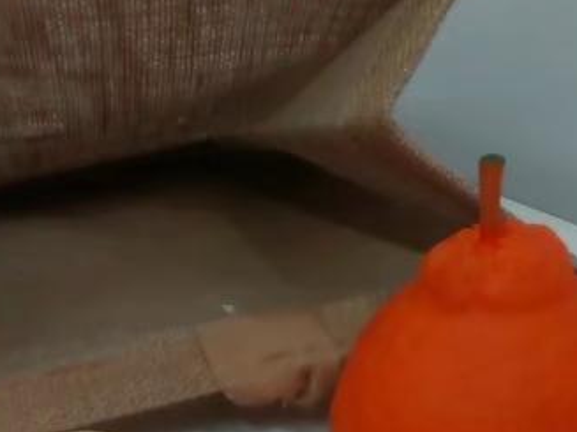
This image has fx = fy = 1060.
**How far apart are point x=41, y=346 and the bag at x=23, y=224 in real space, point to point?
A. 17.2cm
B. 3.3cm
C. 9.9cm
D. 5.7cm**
C

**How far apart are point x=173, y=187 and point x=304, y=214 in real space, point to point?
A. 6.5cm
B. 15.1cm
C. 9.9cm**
A

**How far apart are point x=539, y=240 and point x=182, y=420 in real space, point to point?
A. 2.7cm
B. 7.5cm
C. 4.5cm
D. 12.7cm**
D

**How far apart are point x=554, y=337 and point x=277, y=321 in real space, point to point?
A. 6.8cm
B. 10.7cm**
B

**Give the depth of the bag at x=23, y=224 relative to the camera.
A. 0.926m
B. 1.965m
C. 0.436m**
C

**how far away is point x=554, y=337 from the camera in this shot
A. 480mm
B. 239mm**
B

